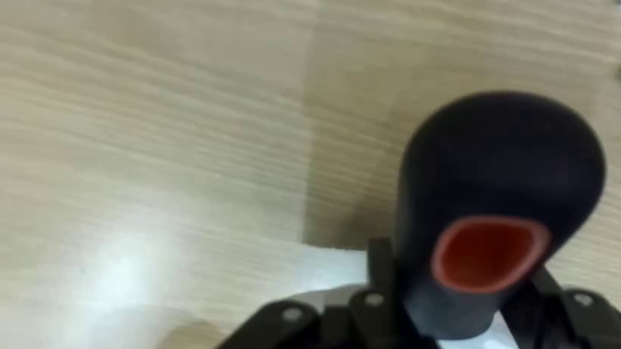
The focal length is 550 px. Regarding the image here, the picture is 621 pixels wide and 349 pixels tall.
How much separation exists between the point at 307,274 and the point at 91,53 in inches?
7.54

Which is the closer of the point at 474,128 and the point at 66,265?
the point at 474,128

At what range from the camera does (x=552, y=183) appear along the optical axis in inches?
3.96

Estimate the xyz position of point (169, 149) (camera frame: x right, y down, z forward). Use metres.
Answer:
(-0.085, -0.015, 0.343)

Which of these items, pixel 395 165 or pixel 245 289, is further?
pixel 245 289

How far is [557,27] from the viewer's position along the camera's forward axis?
0.272 m

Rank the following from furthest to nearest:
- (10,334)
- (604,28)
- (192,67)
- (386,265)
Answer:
(10,334) → (192,67) → (604,28) → (386,265)

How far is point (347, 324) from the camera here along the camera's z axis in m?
0.121

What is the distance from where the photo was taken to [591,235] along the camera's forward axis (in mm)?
336

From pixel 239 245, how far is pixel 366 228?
88 mm

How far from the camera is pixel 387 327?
0.373 feet

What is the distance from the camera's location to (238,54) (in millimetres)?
303

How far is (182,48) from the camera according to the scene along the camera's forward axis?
1.004 ft

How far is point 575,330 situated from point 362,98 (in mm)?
211

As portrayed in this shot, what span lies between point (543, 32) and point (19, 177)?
0.328m

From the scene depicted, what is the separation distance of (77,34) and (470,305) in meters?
0.265

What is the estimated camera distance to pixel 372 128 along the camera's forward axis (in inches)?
12.42

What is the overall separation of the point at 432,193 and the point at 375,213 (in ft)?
0.788

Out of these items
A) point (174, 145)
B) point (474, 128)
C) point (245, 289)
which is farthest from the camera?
point (245, 289)

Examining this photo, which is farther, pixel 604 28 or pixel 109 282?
pixel 109 282

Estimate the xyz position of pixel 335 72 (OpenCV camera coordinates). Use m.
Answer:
(0.013, -0.054, 0.301)

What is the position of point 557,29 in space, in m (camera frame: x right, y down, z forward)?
(0.122, -0.071, 0.272)

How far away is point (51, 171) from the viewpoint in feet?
1.201
